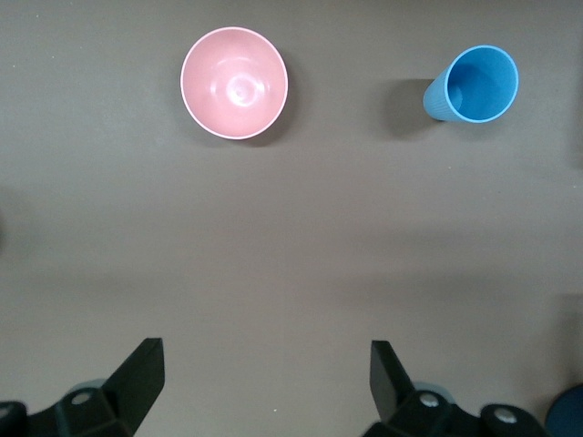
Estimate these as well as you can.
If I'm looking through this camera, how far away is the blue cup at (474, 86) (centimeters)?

I'd estimate 46.0 centimeters.

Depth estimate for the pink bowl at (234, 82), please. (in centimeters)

It's 48.0 centimeters away.

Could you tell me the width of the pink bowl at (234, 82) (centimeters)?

Around 13.5 centimeters across.

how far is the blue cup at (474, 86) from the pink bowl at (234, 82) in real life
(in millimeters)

I get 319 millimeters.

